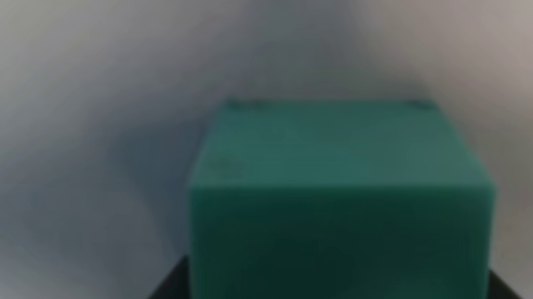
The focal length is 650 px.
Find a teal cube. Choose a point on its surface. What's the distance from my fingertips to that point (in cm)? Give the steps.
Where the fingertips would meet: pixel (338, 278), depth ≈ 12.4 cm
Teal cube: pixel (342, 221), depth ≈ 8.7 cm
Ahead = object depth - fingertip depth = 8.7 - 12.4 = -3.7 cm
Right of the fingertips ≈ -0.1 cm
Down from the fingertips ≈ -1.6 cm
Distance = sqrt(ahead^2 + right^2 + down^2) = sqrt((-3.7)^2 + (-0.1)^2 + (-1.6)^2) = 4.0 cm
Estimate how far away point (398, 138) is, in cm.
10.2
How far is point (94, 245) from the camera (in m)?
0.125
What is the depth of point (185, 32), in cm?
11.1
